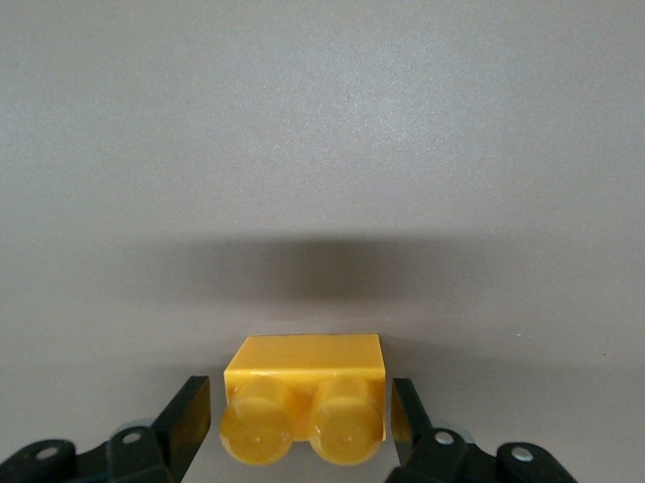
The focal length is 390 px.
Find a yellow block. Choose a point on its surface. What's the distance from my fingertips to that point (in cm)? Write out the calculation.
Where the fingertips would meet: pixel (301, 393), depth ≈ 16.4 cm
Yellow block: pixel (312, 387), depth ≈ 15.0 cm
Forward = object depth - fingertip depth = 15.0 - 16.4 = -1.4 cm
Right of the fingertips ≈ 0.5 cm
Down from the fingertips ≈ -0.8 cm
Total distance = √(forward² + right² + down²) = √((-1.4)² + 0.5² + (-0.8)²) = 1.7 cm
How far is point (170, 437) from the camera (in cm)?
11.7
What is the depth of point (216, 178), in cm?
17.4
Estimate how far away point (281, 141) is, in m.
0.170
